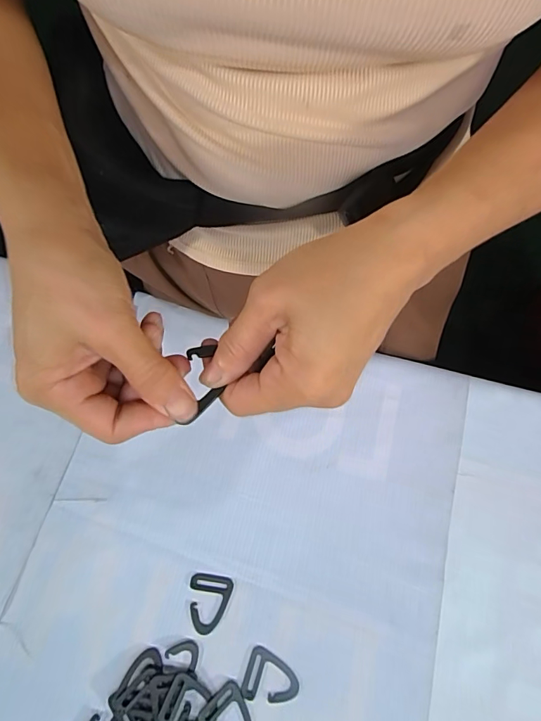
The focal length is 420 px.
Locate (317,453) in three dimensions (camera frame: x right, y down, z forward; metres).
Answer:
(0.045, 0.090, 0.408)

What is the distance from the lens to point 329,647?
0.356 m

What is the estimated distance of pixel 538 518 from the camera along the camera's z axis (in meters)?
0.395

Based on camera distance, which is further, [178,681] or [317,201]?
[178,681]

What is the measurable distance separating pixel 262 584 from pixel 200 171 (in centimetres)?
33.1

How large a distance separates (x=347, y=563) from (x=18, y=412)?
1.114 ft

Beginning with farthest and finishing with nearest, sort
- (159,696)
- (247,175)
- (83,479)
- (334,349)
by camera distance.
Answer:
(83,479), (159,696), (247,175), (334,349)

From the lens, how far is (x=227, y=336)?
20.2 cm

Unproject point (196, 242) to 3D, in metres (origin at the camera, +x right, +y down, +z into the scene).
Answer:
(-0.053, -0.085, 0.306)

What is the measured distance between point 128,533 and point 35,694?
5.19 inches

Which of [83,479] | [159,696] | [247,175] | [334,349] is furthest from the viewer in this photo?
[83,479]

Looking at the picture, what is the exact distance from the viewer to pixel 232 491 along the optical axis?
0.393 metres

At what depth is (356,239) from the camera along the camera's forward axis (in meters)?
0.182

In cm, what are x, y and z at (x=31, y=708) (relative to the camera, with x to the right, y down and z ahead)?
(-18.7, 27.3, 33.3)

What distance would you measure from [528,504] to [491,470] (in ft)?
0.141

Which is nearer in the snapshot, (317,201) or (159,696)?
(317,201)

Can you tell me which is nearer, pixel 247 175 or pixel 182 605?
pixel 247 175

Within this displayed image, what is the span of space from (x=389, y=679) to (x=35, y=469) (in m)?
0.357

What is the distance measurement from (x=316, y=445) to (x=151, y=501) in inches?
6.37

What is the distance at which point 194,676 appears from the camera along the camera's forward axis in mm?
341

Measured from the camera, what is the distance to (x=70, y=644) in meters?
0.347

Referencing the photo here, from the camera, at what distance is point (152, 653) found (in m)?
0.346

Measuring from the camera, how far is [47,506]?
380mm
